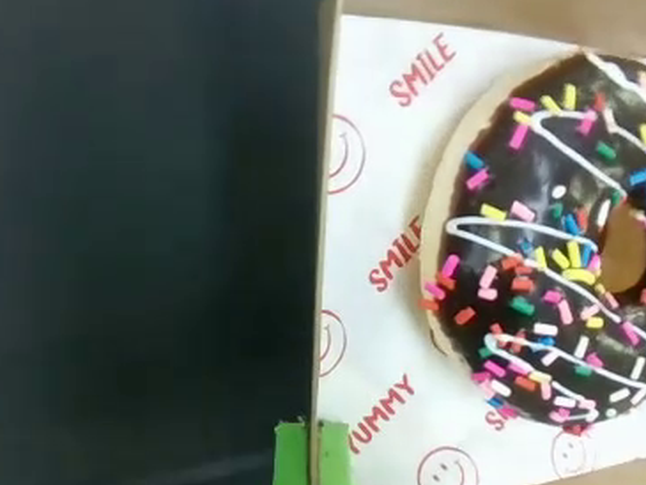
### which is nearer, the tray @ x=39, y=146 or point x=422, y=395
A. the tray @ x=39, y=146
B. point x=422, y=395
B. point x=422, y=395

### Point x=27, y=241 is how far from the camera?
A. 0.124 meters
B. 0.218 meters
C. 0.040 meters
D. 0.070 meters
B. 0.218 meters

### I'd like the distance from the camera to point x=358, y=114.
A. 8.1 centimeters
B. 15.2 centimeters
B. 15.2 centimeters

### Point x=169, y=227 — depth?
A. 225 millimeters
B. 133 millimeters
A. 225 millimeters

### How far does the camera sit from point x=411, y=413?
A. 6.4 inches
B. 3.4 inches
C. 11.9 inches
A. 6.4 inches

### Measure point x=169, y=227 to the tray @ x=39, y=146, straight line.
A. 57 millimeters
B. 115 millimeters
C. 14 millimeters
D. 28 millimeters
A. 57 millimeters

